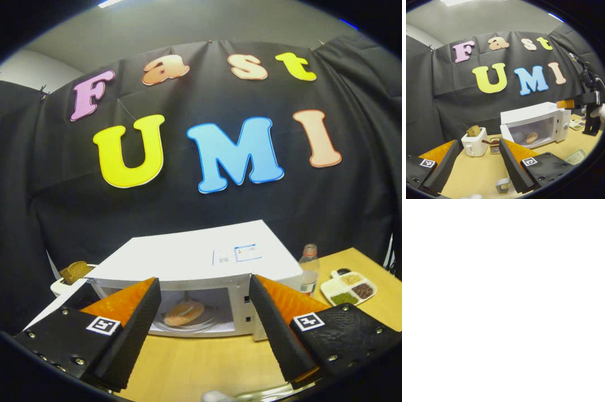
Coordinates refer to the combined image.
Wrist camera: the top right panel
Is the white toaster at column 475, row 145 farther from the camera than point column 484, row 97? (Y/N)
N
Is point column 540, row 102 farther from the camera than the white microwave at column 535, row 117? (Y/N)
Y
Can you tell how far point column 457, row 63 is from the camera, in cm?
84.3
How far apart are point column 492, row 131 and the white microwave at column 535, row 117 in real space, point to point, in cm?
54.2
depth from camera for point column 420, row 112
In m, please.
0.490
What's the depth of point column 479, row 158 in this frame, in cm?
45.0
